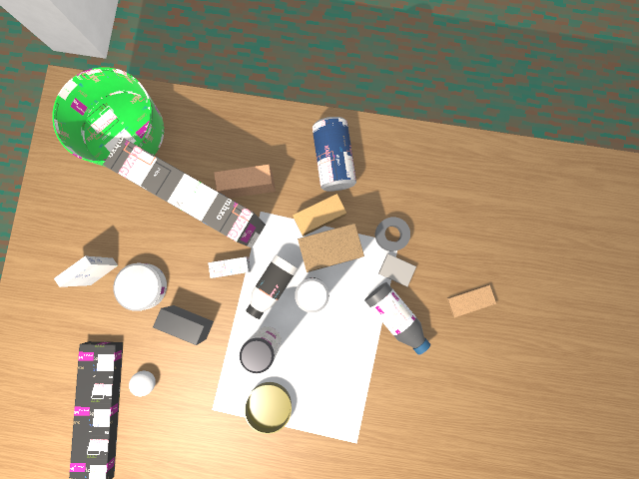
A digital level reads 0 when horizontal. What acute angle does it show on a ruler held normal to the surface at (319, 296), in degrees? ~90 degrees
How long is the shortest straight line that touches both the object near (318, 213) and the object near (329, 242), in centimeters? ~1.1 cm
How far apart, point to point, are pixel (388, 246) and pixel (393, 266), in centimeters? ~3.9 cm
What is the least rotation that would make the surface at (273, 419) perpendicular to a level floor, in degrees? ~90 degrees
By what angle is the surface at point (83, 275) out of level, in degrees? ~89 degrees
